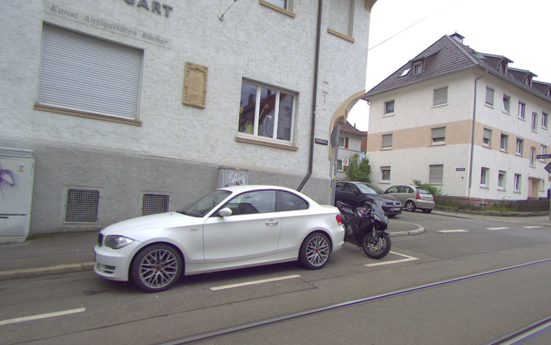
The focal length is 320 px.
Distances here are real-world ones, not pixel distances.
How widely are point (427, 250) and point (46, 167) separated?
853 cm

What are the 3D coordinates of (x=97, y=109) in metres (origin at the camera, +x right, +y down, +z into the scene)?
(-4.16, -1.41, 7.44)

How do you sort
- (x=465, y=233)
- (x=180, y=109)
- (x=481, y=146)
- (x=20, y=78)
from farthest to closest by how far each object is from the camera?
(x=481, y=146) > (x=465, y=233) > (x=180, y=109) > (x=20, y=78)

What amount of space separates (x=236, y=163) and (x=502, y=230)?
9668 mm

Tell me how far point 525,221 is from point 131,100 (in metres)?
16.8

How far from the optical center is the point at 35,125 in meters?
6.68

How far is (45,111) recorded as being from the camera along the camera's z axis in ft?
22.2

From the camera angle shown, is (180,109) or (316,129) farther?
(316,129)

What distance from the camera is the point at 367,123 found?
30.6m

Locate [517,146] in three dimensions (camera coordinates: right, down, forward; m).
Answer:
(20.30, -2.09, 26.92)

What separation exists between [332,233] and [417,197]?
1391cm

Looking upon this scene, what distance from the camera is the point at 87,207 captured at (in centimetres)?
728

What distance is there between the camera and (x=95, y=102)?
738cm

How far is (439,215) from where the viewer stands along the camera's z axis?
49.6ft

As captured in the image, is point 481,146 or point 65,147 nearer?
point 65,147

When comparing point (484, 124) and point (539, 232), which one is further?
point (484, 124)

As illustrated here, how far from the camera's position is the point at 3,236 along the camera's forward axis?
5.90 meters

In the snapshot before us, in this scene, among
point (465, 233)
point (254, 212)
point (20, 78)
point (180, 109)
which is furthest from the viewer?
point (465, 233)

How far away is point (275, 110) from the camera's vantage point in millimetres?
9972

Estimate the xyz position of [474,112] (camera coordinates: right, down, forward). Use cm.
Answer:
(1429, -416, 2311)

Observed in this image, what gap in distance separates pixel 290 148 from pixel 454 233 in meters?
5.54

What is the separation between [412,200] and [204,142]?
13.6 meters

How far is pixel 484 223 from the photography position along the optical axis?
12.5 meters
